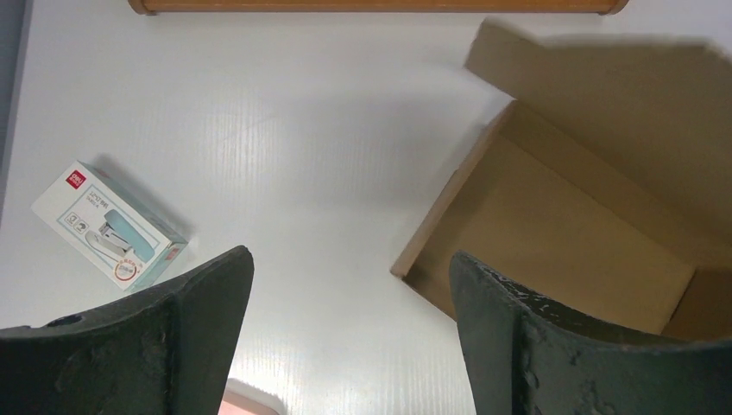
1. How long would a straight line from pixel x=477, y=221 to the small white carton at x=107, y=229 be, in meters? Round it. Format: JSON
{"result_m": 0.33}
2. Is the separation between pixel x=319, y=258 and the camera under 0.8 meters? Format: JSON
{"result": true}
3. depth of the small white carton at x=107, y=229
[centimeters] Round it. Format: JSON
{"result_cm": 31}
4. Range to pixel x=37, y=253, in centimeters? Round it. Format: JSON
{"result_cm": 34}
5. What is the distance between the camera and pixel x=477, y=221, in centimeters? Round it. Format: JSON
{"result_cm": 36}
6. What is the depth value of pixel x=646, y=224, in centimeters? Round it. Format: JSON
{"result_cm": 36}
